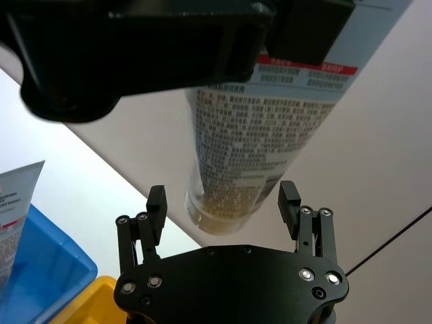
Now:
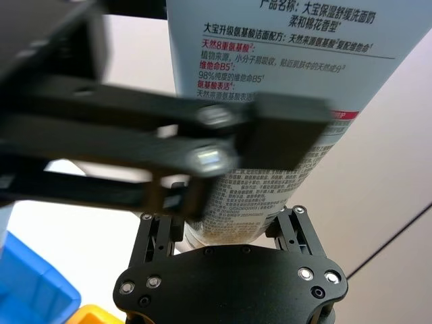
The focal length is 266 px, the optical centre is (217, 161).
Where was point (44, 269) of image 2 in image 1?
[62, 240]
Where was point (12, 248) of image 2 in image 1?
[33, 220]
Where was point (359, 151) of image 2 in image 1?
[373, 141]
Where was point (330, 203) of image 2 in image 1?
[341, 192]
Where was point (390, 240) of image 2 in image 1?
[399, 231]
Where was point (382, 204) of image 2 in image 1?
[393, 195]
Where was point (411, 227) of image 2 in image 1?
[421, 219]
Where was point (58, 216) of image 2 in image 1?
[73, 194]
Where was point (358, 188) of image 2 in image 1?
[370, 178]
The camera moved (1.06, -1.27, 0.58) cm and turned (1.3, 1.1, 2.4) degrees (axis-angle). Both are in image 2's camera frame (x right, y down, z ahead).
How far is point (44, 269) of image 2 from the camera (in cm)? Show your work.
In image 1: (62, 240)
Lens distortion: small
Without the rotation = (62, 240) rotated by (-1.3, -1.1, -2.4) degrees = (58, 254)
Shift in y = 254 − 269 = -15 px
Pixels from centre = 254 − 161 = 93 px
Depth = (focal length × move down − pixels from centre × move ahead) / shift = (266 × (-1.27) − 93 × 0.58) / (-15) = (-337.82 − 53.94) / (-15) = -391.76 / (-15) = 26.1 cm
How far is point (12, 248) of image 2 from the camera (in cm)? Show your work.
In image 1: (33, 220)
Lens distortion: small
Without the rotation = (33, 220) rotated by (-1.3, -1.1, -2.4) degrees = (27, 235)
Shift in x = 27 − 12 = 15 px
Pixels from centre = 27 − 217 = -190 px
Depth = (focal length × move right − pixels from centre × move ahead) / shift = (266 × 1.06 − (-190) × 0.58) / 15 = (281.96 − (-110.2)) / 15 = 392.16 / 15 = 26.1 cm
